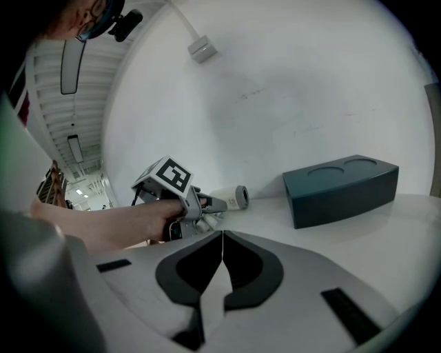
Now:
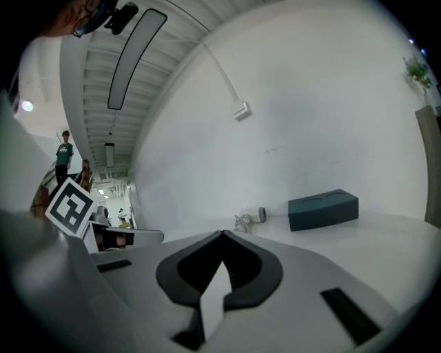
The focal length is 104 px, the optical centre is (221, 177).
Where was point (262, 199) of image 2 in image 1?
[243, 174]
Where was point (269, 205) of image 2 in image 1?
[251, 183]
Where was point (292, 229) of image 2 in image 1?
[297, 224]
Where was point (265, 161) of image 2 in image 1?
[242, 113]
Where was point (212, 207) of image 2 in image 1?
hidden
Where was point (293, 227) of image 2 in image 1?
[299, 220]
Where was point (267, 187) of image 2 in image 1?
[247, 154]
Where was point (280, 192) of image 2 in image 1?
[269, 160]
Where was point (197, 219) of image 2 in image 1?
hidden
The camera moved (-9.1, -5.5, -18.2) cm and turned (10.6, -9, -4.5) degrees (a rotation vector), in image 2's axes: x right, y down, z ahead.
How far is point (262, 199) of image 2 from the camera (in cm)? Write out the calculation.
In image 1: (243, 174)
Lens distortion: small
Without the rotation = (243, 174) rotated by (-10.6, 9, 4.5) degrees = (261, 196)
Disparity in y = 196 - 199 = -3 px, too small to triangulate
Depth by eye ~ 50.4 cm
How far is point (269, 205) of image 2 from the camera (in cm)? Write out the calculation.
In image 1: (251, 183)
Lens distortion: small
Without the rotation = (251, 183) rotated by (-10.6, 9, 4.5) degrees = (270, 207)
Disparity in y = 207 - 205 = 2 px, too small to triangulate
Depth by eye ~ 48.7 cm
